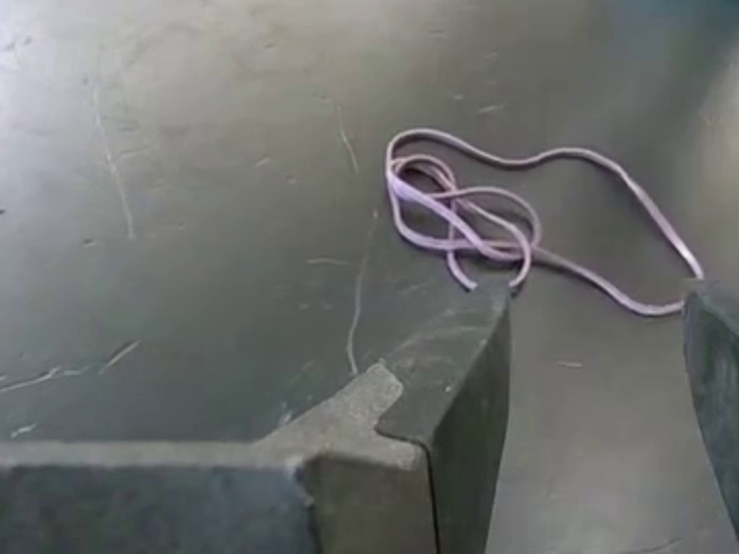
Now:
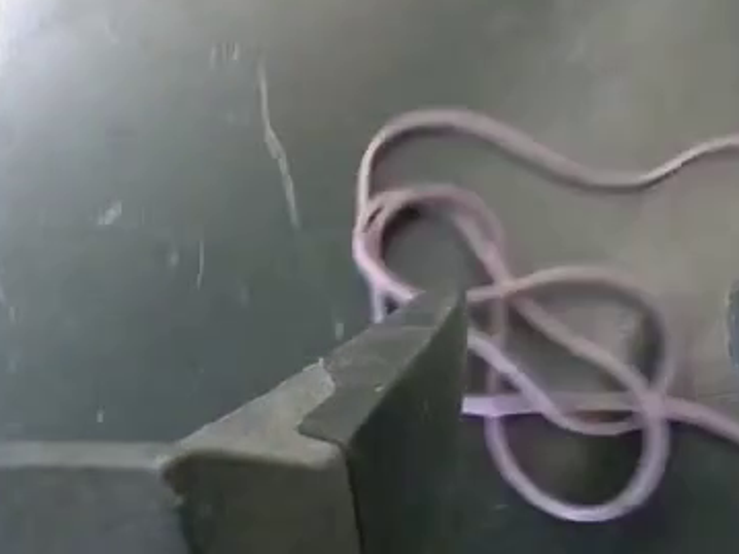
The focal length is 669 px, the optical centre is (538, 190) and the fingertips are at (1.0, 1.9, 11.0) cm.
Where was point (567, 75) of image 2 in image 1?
[483, 117]
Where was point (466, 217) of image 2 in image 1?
[436, 168]
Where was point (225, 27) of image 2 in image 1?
[321, 89]
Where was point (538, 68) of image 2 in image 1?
[471, 114]
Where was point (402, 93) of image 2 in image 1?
[407, 120]
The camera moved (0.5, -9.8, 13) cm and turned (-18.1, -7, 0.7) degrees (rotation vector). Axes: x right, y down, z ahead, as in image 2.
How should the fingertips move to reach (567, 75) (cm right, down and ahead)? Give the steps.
In image 1: (483, 117)
Lens distortion: small
Corrected for the turn = (483, 117) rotated by (18.1, 7, -0.7) degrees = (562, -112)
Disparity in y = -112 - 75 = -187 px
Pixels from centre = -112 - 190 = -302 px
Depth = (focal length · move down - pixels from centre · move ahead) / disparity = (669 · (-9.8) - (-302) · 13) / (-187) = (-6556.2 - (-3926)) / (-187) = -2630.2 / (-187) = 14.1 cm
Right of the camera = (x - centre x) · depth / focal length = (567 - 538) · 14.1 / 669 = 0.6 cm
Down from the camera = (y - centre y) · depth / focal length = (75 - 190) · 14.1 / 669 = -2.4 cm
From the fingertips = (right, down, depth) - fingertips = (0.6, -2.4, 14.1) - (1.0, 1.9, 11.0) = (-0.4, -4.3, 3.1) cm
Between the fingers? no
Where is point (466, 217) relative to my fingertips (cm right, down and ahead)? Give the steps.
In image 1: (436, 168)
Lens distortion: small
Corrected for the turn = (436, 168) rotated by (18.1, 7, -0.7) degrees = (514, -51)
Disparity in y = -51 - 217 = -268 px
Pixels from centre = -51 - 190 = -241 px
Depth = (focal length · move down - pixels from centre · move ahead) / disparity = (669 · (-9.8) - (-241) · 13) / (-268) = (-6556.2 - (-3133)) / (-268) = -3423.2 / (-268) = 12.8 cm
Right of the camera = (x - centre x) · depth / focal length = (466 - 538) · 12.8 / 669 = -1.4 cm
Down from the camera = (y - centre y) · depth / focal length = (217 - 190) · 12.8 / 669 = 0.5 cm
From the fingertips = (right, down, depth) - fingertips = (-1.4, 0.5, 12.8) - (1.0, 1.9, 11.0) = (-2.4, -1.4, 1.8) cm
Between the fingers? no
